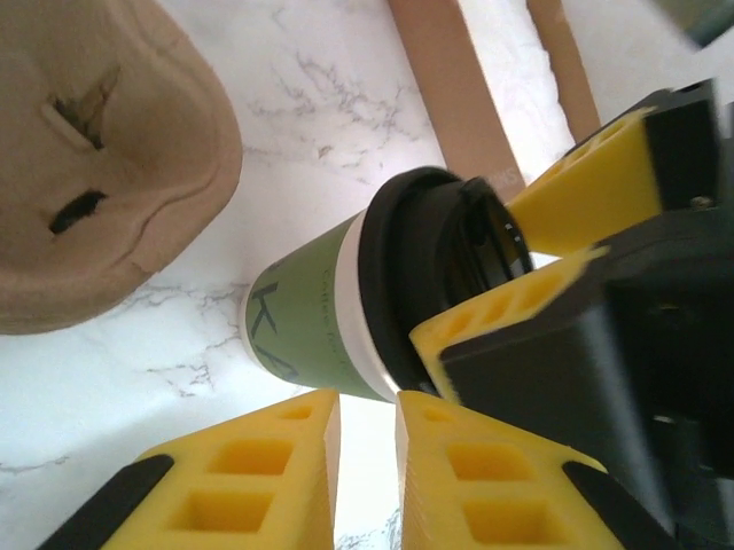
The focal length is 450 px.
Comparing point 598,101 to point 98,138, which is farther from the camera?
point 598,101

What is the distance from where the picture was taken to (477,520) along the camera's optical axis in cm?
5.7

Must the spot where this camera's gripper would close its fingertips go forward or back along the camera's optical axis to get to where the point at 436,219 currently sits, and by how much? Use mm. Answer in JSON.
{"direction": "forward", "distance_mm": 39}

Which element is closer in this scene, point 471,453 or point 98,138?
point 471,453

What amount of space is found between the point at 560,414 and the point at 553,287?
24 millimetres

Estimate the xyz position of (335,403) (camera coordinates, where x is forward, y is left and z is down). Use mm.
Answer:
(84, 6, 25)

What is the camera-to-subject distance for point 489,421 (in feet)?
0.25

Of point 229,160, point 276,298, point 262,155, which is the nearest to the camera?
point 229,160

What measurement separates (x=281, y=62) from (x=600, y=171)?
0.663 ft

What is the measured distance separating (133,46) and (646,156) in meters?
0.17

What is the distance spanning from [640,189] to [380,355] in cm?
10.0

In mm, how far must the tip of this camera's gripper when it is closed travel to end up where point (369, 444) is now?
184

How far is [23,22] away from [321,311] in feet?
0.43

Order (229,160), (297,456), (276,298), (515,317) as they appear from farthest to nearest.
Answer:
(276,298) > (229,160) > (515,317) > (297,456)

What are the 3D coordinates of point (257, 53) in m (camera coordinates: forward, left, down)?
(0.261, 0.063, -0.129)

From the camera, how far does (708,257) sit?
62 mm

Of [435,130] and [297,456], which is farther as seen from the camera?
[435,130]

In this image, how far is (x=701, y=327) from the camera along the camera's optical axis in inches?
2.55

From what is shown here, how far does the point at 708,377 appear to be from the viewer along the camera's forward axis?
0.227 feet

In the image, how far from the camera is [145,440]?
187 mm

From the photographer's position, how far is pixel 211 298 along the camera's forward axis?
0.713 feet

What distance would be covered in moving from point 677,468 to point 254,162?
0.740 feet

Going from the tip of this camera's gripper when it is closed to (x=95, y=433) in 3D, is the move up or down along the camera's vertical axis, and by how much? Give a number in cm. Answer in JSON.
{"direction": "down", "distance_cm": 3.4}

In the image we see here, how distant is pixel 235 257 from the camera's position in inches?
9.03

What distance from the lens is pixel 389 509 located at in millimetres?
266

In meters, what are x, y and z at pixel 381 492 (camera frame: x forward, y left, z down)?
(0.264, -0.009, 0.129)

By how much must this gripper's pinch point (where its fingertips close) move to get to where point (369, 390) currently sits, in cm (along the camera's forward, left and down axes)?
(5.5, -0.1, 0.9)
